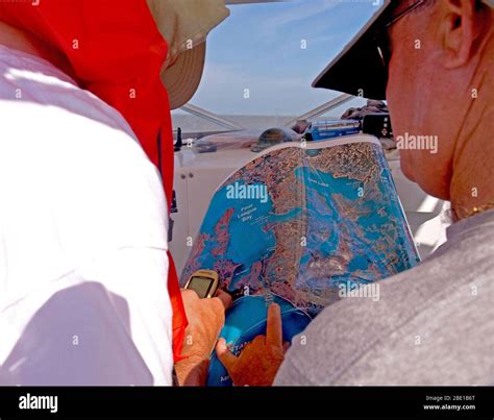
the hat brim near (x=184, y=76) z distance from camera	52.7 inches.
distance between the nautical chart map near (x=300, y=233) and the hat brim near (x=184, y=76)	12.3 inches.
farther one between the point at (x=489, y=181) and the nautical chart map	The nautical chart map.
